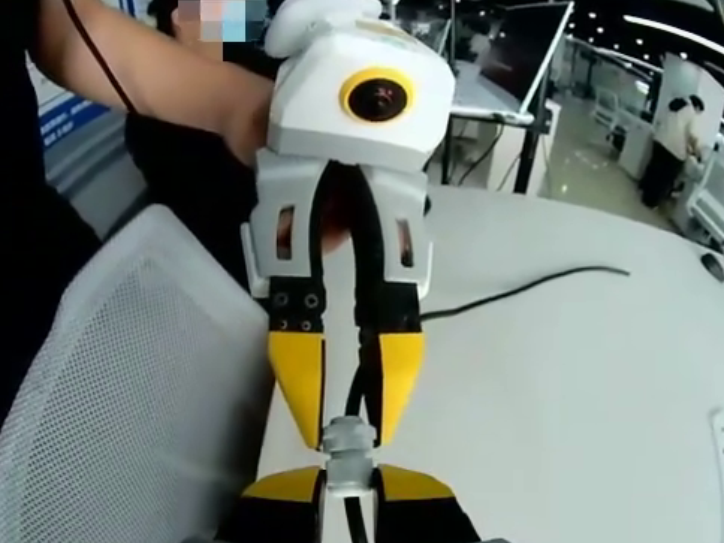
<question>Camera-to-point (x=584, y=486) range?
a. 27.5 centimeters
b. 17.9 centimeters
c. 11.7 centimeters</question>
<answer>b</answer>
<question>Please report the distance between the lens and point (x=156, y=284).
a. 12.0 centimeters
b. 23.6 centimeters
c. 8.6 centimeters
d. 16.8 centimeters</question>
<answer>b</answer>
<question>how about point (x=313, y=135), is it farther than 30 centimeters from the camera
a. Yes
b. No</question>
<answer>b</answer>
<question>Which of these is closer to the viewer: point (x=153, y=338) or point (x=561, y=214)?
a. point (x=561, y=214)
b. point (x=153, y=338)</question>
<answer>b</answer>
<question>What's the range from the camera to point (x=543, y=443)?
a. 31.9 centimeters
b. 21.6 centimeters</question>
<answer>b</answer>
